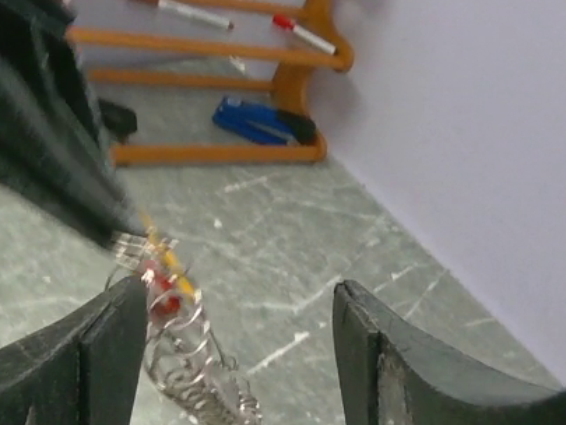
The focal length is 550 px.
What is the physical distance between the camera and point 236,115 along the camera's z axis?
2.699 feet

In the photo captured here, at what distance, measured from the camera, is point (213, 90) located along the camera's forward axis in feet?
2.954

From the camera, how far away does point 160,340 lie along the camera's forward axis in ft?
0.594

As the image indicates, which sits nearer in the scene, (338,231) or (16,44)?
(16,44)

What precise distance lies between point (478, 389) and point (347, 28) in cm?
81.9

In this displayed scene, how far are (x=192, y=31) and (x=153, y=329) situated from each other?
23.98 inches

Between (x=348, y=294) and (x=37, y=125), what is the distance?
0.100m

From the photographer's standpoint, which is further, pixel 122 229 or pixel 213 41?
pixel 213 41

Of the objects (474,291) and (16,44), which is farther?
(474,291)

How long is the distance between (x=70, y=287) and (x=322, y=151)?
1.438 ft

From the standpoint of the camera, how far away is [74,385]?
9.1cm

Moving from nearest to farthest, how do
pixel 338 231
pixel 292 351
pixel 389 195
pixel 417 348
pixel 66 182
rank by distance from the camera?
pixel 417 348 → pixel 66 182 → pixel 292 351 → pixel 338 231 → pixel 389 195

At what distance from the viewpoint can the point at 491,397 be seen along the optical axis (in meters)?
0.065

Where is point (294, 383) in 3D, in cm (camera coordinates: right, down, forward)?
(1.2, 18.1, 57.9)

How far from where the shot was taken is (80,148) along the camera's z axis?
169 millimetres

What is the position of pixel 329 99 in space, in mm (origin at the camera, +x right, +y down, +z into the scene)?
(74, -181, 894)

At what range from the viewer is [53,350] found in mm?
93

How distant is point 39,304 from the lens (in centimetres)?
52.9

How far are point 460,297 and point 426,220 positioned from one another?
12.3 centimetres

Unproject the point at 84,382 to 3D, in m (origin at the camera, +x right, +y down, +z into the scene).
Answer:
(-0.035, 0.030, 0.096)

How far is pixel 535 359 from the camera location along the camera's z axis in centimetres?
74.9

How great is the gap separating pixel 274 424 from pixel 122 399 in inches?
17.70

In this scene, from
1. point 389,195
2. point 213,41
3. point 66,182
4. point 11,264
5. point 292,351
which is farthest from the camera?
point 389,195
